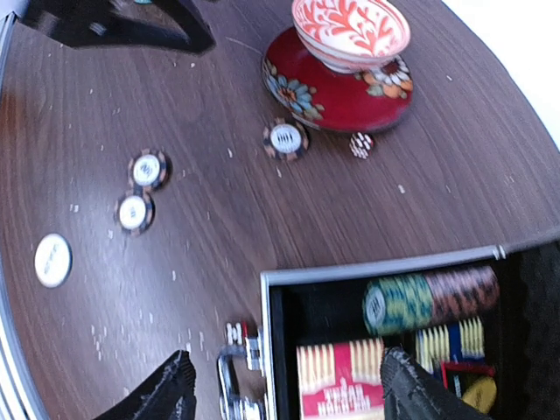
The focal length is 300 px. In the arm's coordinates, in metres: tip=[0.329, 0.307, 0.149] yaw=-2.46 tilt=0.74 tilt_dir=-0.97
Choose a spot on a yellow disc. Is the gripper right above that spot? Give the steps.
Yellow disc: at (479, 395)
Spot straight below the gripper: (279, 337)
Offset right in the image ≈ 0.159 m
Offset up in the image ≈ -0.070 m
Image right, in the arm's axes = (cos(yaw), sin(yaw)) = (cos(-2.46), sin(-2.46)) = (-0.777, -0.630)
Image up, in the arm's axes = (-sin(yaw), cos(yaw)) = (0.630, -0.777)
Move = offset right × image right + offset up × image up = 0.159 × (-0.777, -0.630) + (-0.070) × (0.630, -0.777) = (-0.168, -0.046) m
Goal = tip + move = (0.329, 0.307) + (-0.168, -0.046) = (0.161, 0.261) m
Distance to move = √((-0.168)² + (-0.046)²) = 0.174 m
Lined up (within 0.02 m)? 0.174 ≥ 0.02, so no
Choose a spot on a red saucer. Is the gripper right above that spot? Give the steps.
Red saucer: at (368, 101)
Spot straight below the gripper: (279, 337)
Offset right in the image ≈ 0.092 m
Offset up in the image ≈ 0.211 m
Image right, in the arm's axes = (cos(yaw), sin(yaw)) = (cos(-2.46), sin(-2.46)) = (-0.777, -0.630)
Image up, in the arm's axes = (-sin(yaw), cos(yaw)) = (0.630, -0.777)
Move = offset right × image right + offset up × image up = 0.092 × (-0.777, -0.630) + 0.211 × (0.630, -0.777) = (0.061, -0.222) m
Goal = tip + move = (0.329, 0.307) + (0.061, -0.222) = (0.390, 0.085) m
Distance to move = √(0.061² + (-0.222)²) = 0.230 m
Lined up (within 0.02 m)? 0.230 ≥ 0.02, so no
